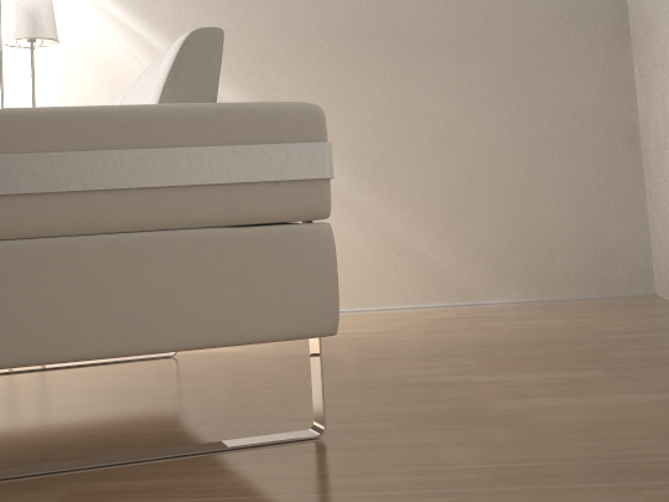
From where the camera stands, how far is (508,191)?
4.41m

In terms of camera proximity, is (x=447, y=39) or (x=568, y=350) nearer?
(x=568, y=350)

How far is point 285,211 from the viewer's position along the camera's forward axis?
1786 millimetres

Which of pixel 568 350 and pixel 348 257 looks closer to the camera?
pixel 568 350

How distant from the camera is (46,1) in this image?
398 cm

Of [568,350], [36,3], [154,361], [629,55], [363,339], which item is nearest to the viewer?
[568,350]

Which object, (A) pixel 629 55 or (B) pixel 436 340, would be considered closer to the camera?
(B) pixel 436 340

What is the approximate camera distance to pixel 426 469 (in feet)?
5.48

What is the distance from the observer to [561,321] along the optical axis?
3.60m

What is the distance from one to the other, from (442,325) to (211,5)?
69.2 inches

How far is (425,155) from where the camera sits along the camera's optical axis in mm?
4447

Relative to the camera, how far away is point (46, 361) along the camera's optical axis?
5.47ft

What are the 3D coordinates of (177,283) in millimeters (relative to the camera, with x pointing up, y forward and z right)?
(-48, 1729, -246)

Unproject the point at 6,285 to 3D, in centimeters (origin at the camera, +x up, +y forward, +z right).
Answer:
(-5, 165, -49)

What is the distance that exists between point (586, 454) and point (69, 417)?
113 cm

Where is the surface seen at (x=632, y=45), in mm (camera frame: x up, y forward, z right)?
(828, 4321, 1206)

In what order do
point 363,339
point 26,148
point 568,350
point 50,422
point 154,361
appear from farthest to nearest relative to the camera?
point 363,339 → point 154,361 → point 568,350 → point 50,422 → point 26,148

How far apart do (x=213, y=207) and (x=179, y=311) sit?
0.17 meters

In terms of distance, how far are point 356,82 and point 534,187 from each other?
2.78 feet

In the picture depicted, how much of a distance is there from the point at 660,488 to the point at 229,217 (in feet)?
2.46

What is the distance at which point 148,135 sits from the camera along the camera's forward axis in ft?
5.61

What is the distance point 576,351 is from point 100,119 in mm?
1598

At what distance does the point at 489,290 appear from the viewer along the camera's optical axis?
4438mm
